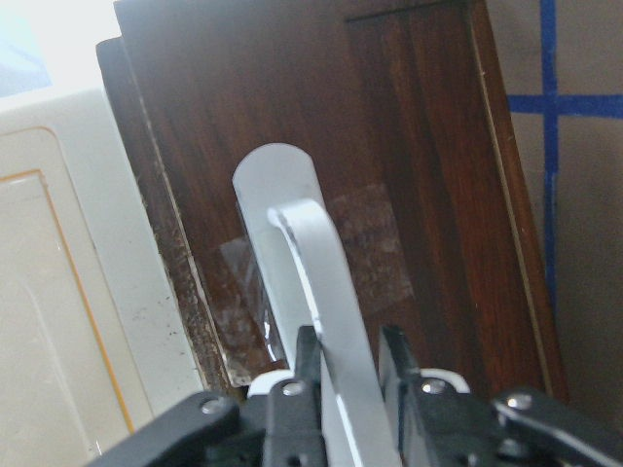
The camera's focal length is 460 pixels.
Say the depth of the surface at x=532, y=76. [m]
Approx. 0.233 m.
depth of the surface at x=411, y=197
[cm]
Approx. 24.7 cm.
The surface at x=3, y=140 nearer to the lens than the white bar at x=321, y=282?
No.
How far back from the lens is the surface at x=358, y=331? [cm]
Approx. 14.3 cm.
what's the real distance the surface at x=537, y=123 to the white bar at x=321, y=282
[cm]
Approx. 16.8 cm.
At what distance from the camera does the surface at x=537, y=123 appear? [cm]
Approx. 23.9 cm.
